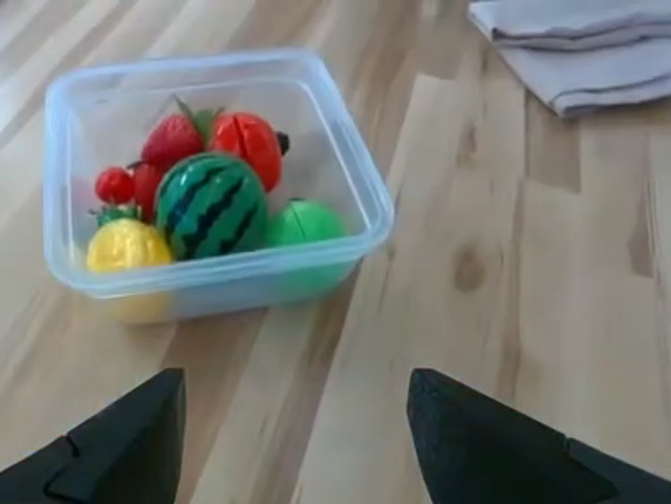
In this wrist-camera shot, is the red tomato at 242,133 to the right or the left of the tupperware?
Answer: Right.
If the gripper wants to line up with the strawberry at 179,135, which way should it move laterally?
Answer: Left.
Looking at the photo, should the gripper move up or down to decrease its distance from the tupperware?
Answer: Up.
